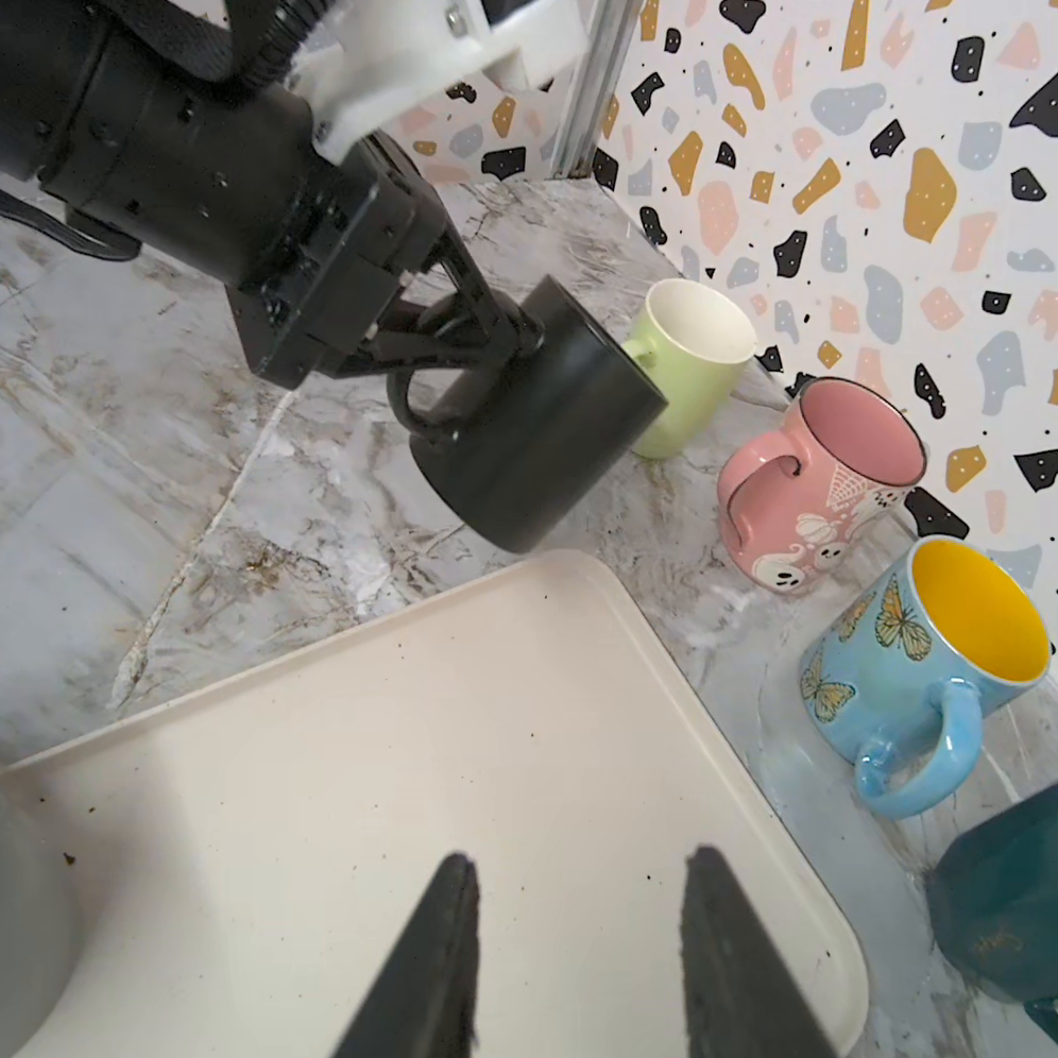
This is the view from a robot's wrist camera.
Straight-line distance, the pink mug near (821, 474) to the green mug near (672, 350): 11.8 cm.
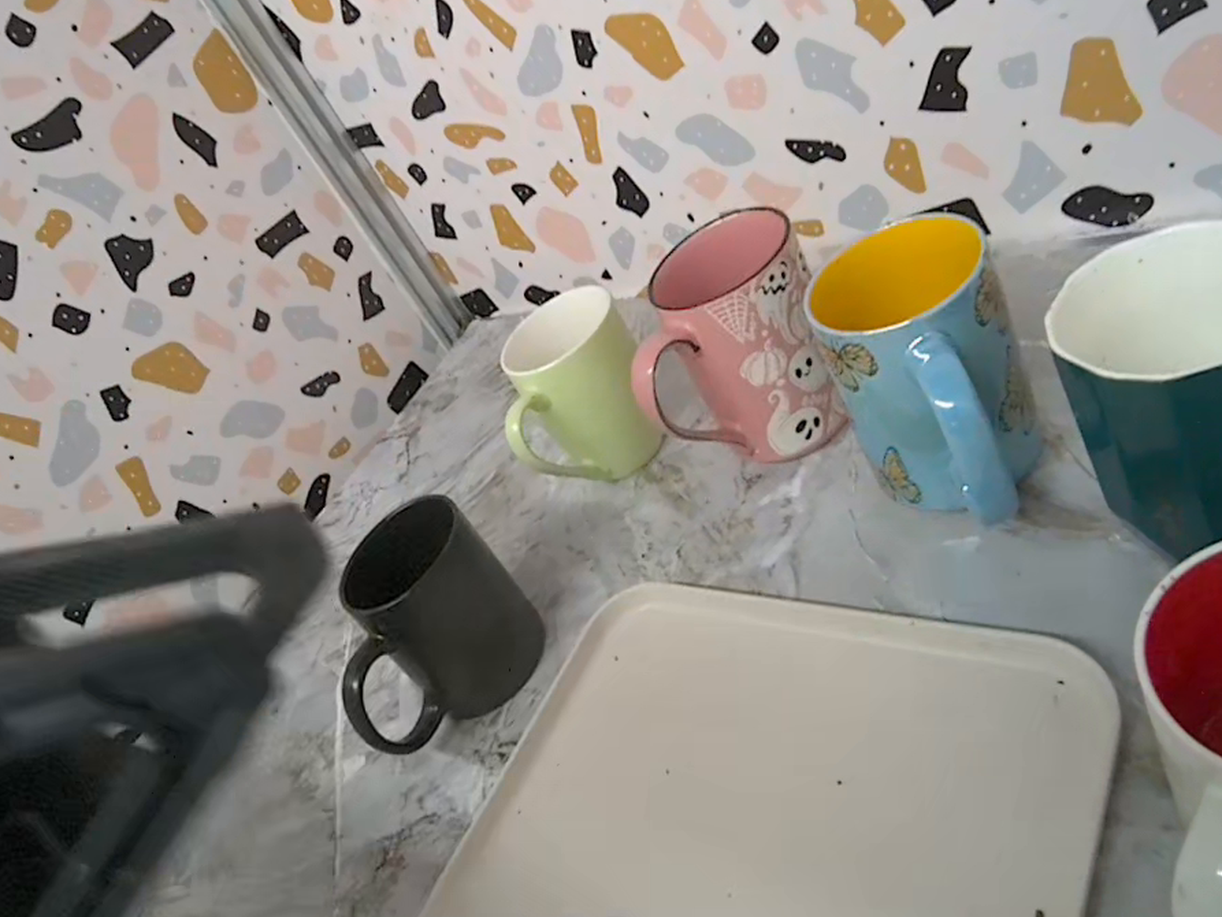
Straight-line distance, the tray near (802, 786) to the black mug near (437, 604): 20.6 cm.
